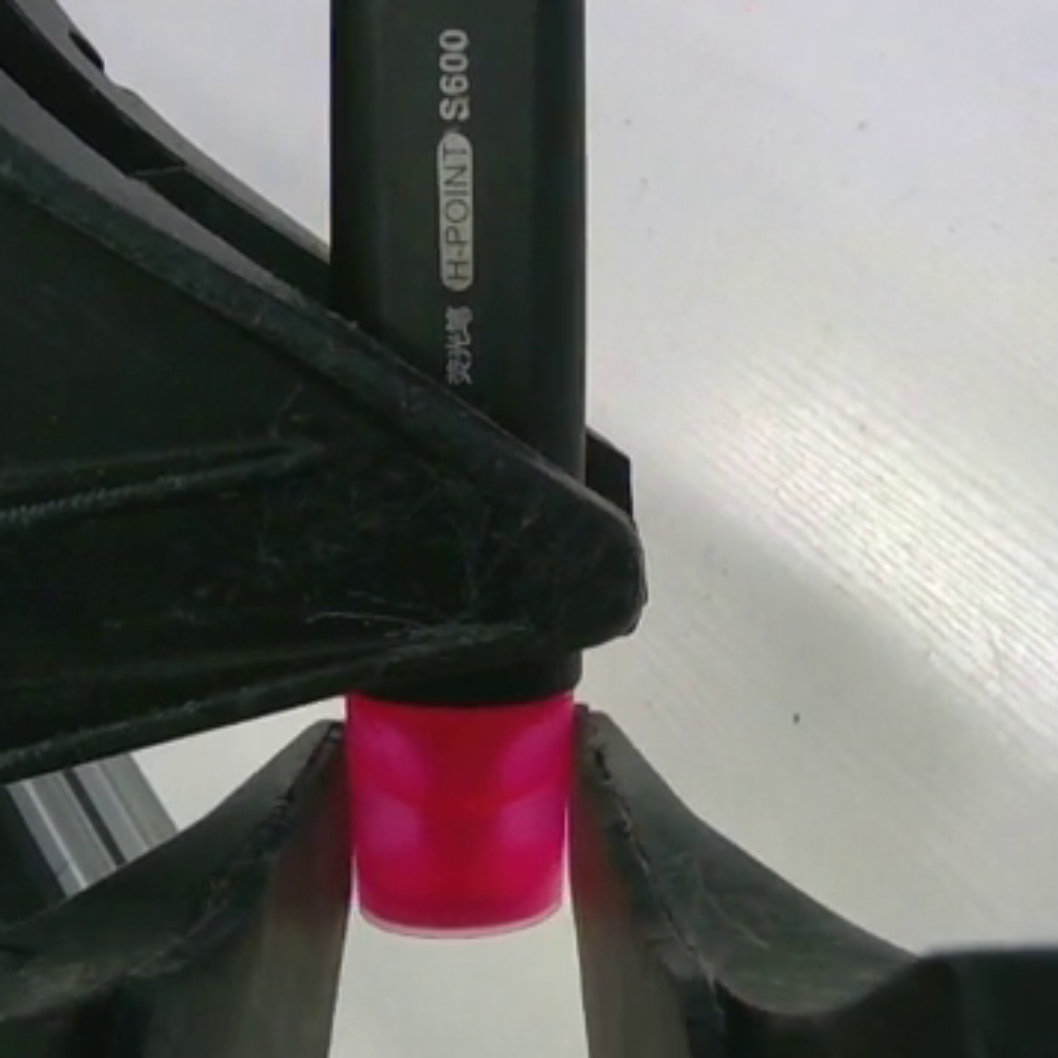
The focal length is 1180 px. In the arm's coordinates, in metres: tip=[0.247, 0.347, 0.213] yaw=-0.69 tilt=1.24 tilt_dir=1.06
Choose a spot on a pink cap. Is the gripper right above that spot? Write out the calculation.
Pink cap: pixel (459, 789)
Spot straight below the gripper: (461, 742)
Error right in the picture ≈ 0.008 m
Error up in the picture ≈ -0.009 m
Picture right, in the arm's axes = (cos(yaw), sin(yaw)) = (cos(-0.69), sin(-0.69)) = (0.771, -0.637)
Picture up, in the arm's axes = (-sin(yaw), cos(yaw)) = (0.637, 0.771)
Move = error right × picture right + error up × picture up = 0.008 × (0.771, -0.637) + (-0.009) × (0.637, 0.771) = (0.000, -0.012) m
Target = tip + move = (0.247, 0.347) + (0.000, -0.012) = (0.247, 0.335) m
Distance to move = √(0.000² + (-0.012)²) = 0.012 m
Lined up (within 0.02 m)? 0.012 < 0.02, so yes
